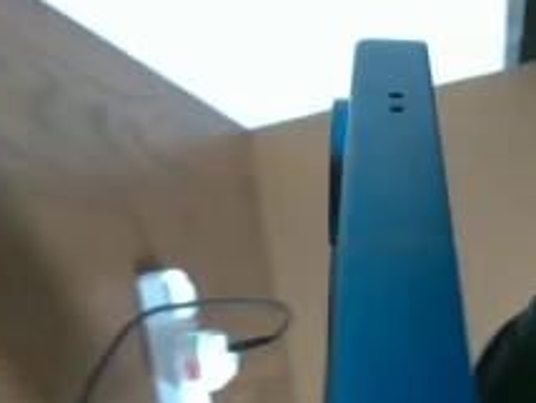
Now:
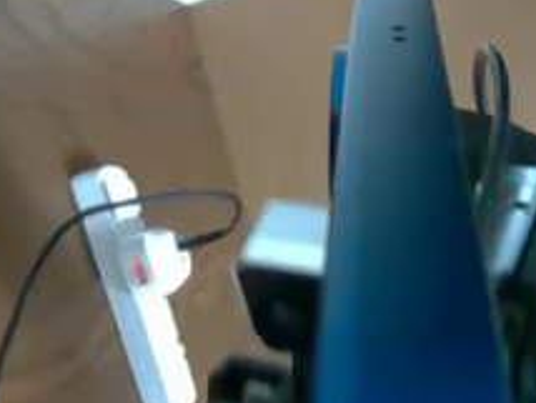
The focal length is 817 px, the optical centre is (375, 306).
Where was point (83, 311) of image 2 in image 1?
[136, 400]
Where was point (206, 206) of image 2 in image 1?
[257, 313]
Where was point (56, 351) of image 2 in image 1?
out of view
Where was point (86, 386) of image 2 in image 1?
out of view
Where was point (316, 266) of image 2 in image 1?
hidden
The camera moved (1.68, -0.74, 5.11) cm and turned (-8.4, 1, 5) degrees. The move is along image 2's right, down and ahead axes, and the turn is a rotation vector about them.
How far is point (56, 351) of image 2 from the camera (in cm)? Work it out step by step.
Match in image 1: out of view, so can't triangulate
Depth ≈ 54.8 cm
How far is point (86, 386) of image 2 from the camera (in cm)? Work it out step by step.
Match in image 1: out of view, so can't triangulate
Depth ≈ 57.3 cm
